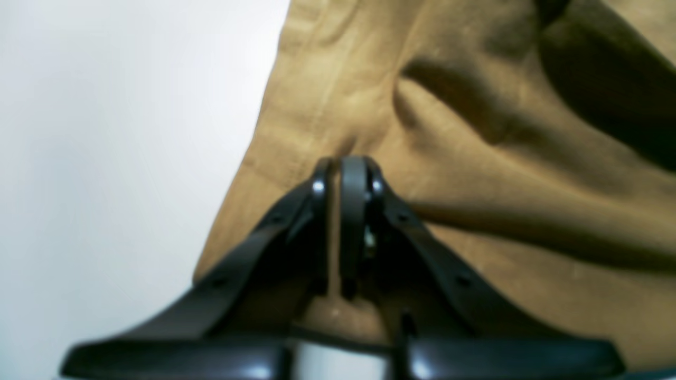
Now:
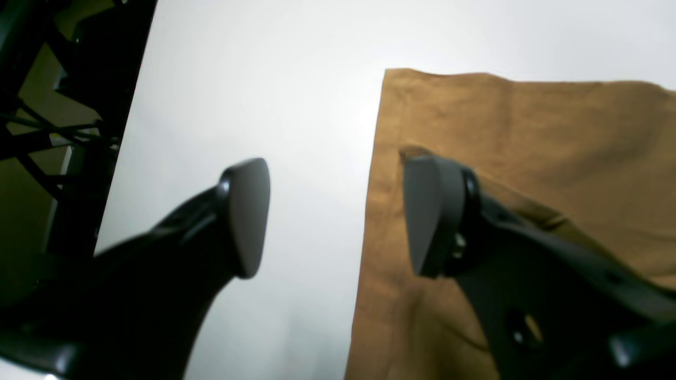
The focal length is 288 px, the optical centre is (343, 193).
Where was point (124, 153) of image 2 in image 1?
out of view
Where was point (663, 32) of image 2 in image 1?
out of view
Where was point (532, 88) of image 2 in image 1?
out of view
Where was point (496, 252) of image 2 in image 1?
on the gripper
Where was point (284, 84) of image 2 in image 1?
out of view
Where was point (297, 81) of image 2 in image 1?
out of view
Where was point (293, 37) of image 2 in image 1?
out of view
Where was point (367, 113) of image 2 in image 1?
out of view
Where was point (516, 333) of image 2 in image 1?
on the gripper
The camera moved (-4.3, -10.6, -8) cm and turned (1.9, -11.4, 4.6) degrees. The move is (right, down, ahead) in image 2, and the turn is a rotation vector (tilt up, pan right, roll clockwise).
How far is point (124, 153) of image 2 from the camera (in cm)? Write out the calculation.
Same point in image 1: out of view, so can't triangulate
Estimated depth ~ 36.3 cm
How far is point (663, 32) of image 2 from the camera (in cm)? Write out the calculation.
Same point in image 1: out of view, so can't triangulate
Estimated depth ~ 18.6 cm
